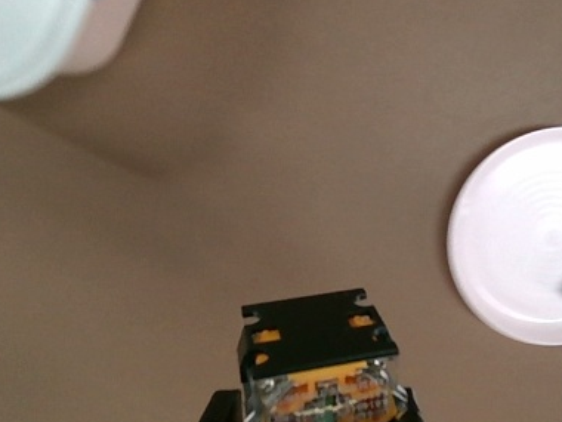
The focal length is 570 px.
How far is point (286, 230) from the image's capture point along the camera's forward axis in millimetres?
491

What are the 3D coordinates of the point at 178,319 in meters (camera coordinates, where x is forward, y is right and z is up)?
(0.513, -0.088, -0.094)

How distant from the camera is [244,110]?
480mm

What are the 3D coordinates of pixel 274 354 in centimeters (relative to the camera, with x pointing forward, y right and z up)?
(13.0, -0.1, -3.2)

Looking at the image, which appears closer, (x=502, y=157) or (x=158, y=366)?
(x=502, y=157)

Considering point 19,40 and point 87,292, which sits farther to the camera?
point 87,292

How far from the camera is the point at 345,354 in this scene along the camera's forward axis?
0.416 ft

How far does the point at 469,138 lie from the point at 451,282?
12.4cm

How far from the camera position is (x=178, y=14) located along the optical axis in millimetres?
474

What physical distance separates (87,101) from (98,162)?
50 millimetres

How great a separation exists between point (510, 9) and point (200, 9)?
0.25 meters

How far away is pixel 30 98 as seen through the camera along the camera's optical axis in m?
0.50

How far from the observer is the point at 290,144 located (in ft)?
1.57

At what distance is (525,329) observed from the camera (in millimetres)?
470

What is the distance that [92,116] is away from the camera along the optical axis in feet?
1.62

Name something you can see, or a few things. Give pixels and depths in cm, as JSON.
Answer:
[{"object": "orange switch", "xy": [318, 385], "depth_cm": 12.5}]

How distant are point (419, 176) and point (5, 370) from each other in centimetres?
40.3

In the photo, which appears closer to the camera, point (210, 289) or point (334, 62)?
point (334, 62)
